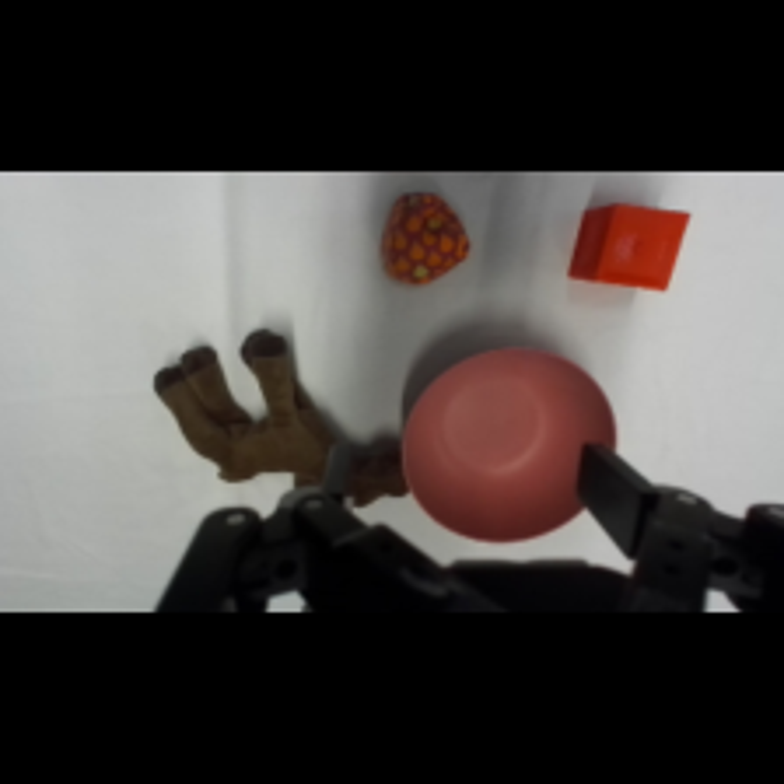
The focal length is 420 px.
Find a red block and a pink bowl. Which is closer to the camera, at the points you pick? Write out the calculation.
Red block: pixel (617, 243), depth ~ 31.6 cm
Pink bowl: pixel (495, 446), depth ~ 41.5 cm
Compare the depths: 31.6 < 41.5
Answer: red block
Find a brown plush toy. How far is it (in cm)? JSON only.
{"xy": [292, 439], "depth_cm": 36.2}
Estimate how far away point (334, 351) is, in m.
0.393
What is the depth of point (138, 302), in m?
0.382
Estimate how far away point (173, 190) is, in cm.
35.5
